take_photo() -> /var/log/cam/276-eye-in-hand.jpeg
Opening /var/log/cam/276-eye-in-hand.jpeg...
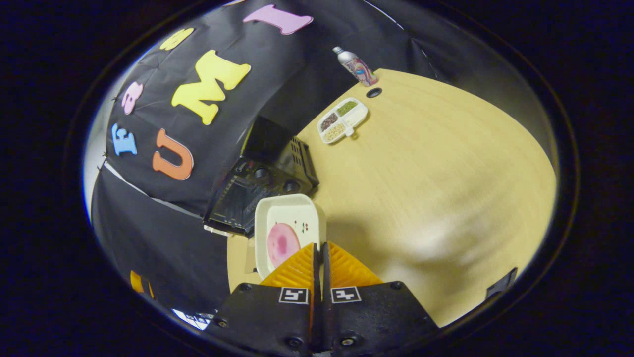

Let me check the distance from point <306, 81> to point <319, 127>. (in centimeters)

About 25.9 cm apart.

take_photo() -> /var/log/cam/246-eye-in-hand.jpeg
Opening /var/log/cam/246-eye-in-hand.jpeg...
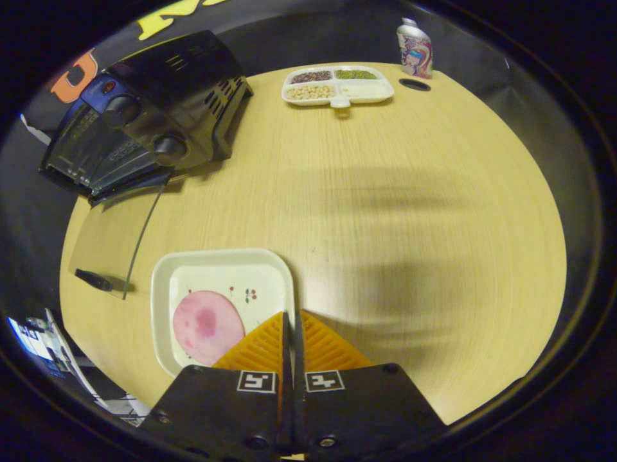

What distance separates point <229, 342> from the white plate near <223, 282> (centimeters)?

Straight line: 6.1 cm.

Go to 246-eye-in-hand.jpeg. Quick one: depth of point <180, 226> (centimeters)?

19.7 cm, roughly.

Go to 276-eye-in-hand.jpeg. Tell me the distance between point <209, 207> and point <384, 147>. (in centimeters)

About 47.0 cm apart.

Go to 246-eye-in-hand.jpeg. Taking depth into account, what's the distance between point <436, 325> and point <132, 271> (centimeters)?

About 33.9 cm apart.

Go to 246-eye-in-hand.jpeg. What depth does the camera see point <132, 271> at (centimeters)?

19.0 cm from the camera.

